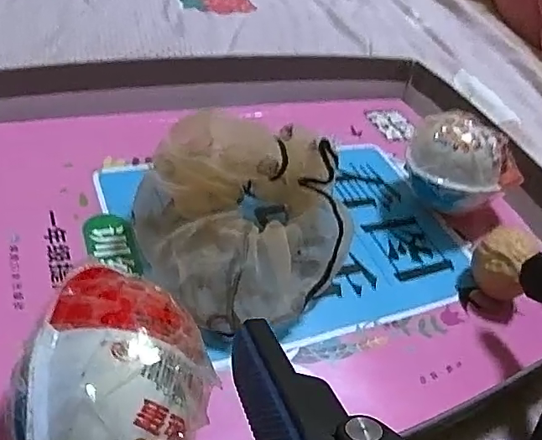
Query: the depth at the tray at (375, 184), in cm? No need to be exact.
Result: Looks like 28 centimetres.
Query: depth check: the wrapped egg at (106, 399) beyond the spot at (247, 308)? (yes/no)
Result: No.
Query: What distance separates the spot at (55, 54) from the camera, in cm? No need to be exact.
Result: Roughly 31 centimetres.
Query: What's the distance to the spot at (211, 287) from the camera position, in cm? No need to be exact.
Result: Around 18 centimetres.
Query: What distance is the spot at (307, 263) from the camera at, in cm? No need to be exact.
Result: Approximately 19 centimetres.
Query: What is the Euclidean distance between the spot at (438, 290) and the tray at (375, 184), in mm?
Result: Somewhere around 74 millimetres.
